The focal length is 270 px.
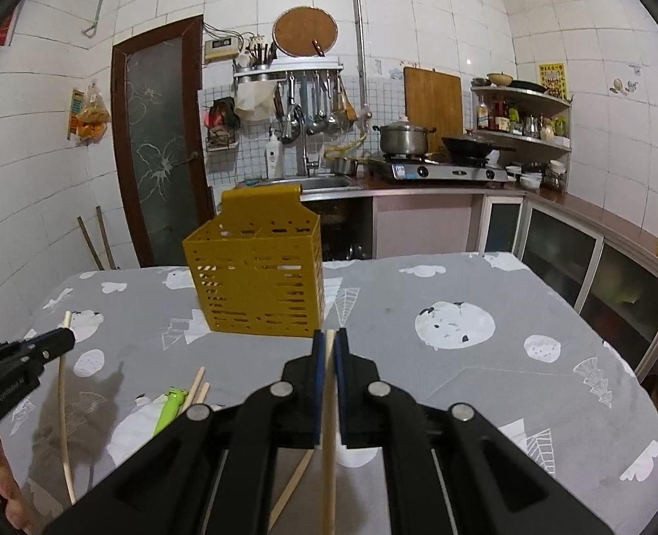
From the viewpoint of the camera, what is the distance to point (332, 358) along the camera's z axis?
10.6 centimetres

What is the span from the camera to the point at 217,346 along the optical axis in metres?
0.306

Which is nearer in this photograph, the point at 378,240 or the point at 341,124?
the point at 378,240

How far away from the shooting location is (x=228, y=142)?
3.981 ft

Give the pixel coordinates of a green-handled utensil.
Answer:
[171, 406]

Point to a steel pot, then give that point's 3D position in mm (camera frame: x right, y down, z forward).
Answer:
[404, 137], at (356, -607, 1134)

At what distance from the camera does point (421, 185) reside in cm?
109.2

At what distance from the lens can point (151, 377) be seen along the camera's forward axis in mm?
252

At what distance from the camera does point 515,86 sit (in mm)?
1137

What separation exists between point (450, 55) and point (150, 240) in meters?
2.381

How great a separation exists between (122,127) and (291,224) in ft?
5.529

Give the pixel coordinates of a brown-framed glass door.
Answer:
(160,144)

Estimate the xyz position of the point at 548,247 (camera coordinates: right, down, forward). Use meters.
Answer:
(1.163, -0.102, 1.091)

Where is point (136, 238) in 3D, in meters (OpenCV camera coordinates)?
(-1.298, -0.193, 1.491)

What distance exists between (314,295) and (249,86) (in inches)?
51.00

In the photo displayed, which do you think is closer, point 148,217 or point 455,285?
point 455,285

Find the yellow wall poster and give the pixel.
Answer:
[552,80]

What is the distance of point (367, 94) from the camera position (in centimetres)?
134.4

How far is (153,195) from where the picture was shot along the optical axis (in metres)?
1.406

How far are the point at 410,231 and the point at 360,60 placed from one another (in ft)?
3.456

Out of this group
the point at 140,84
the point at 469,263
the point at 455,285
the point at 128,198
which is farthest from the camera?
the point at 128,198
